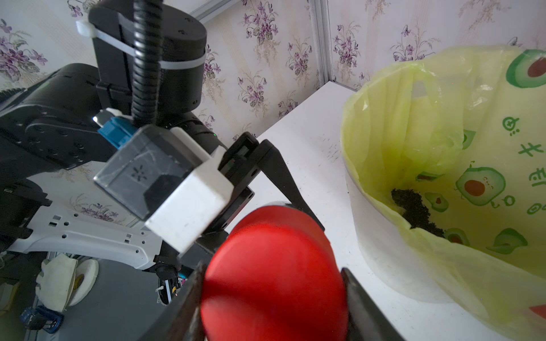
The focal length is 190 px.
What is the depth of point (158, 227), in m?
0.088
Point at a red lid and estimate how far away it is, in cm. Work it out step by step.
Location: (273, 288)
Opposite edges: (206, 273), (339, 273)
Span in pixels = 339 - 206 = 133 px
True span: about 5.7 cm
Depth = focal length * true span / span in pixels = 190 * 5.7 / 133 = 8.1 cm
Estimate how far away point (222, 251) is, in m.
0.081
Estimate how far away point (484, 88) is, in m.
0.249
